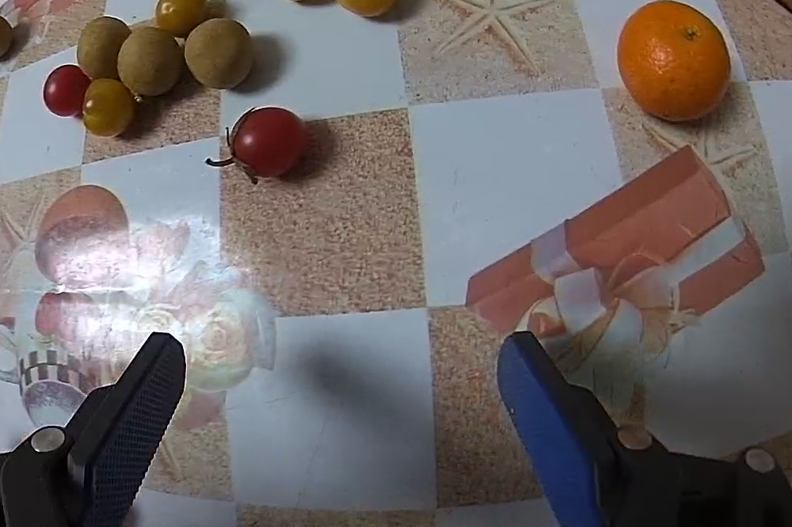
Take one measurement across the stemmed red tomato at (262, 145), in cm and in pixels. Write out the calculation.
Real span: about 2.3 cm
Edges: (245, 173), (286, 110)
Span in the image = sqrt((286 - 245)^2 + (173 - 110)^2) = 75 px
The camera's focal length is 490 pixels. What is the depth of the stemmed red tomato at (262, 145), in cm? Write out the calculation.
Distance = focal length * real span / span in the image = 490 * 2.3 / 75 = 15.0 cm
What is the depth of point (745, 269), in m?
0.12
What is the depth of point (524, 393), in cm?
9.6
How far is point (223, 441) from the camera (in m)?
0.14
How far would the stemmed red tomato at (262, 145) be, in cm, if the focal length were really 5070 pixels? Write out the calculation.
Distance = focal length * real span / span in the image = 5070 * 2.3 / 75 = 155.5 cm
